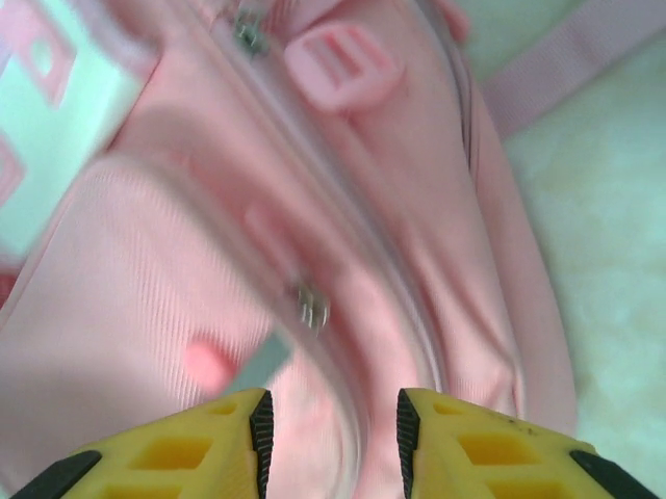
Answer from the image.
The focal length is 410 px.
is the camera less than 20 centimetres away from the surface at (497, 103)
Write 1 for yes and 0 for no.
1
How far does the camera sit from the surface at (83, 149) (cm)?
14.7 centimetres
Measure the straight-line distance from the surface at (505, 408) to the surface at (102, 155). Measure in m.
0.161 metres
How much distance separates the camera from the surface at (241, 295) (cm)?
12.1 centimetres
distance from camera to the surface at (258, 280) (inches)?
4.8 inches
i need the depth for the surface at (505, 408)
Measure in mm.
135 millimetres
